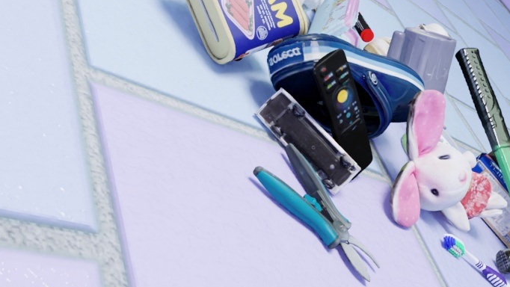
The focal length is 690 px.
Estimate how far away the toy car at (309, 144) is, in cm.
67.9
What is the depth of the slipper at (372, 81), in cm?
76.2
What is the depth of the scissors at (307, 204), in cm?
62.1
